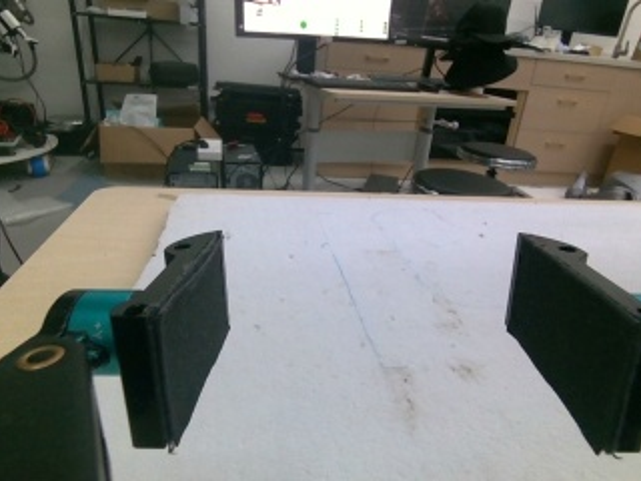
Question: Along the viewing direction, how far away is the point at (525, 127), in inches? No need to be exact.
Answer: Approx. 110 inches.

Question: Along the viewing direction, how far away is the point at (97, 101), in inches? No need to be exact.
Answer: Approx. 109 inches.

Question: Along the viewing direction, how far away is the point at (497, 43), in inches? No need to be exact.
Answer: Approx. 61 inches.

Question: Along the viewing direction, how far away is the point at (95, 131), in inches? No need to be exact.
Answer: Approx. 105 inches.

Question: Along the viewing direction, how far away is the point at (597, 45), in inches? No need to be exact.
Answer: Approx. 122 inches.

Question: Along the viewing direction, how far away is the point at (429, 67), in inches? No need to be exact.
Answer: Approx. 79 inches.

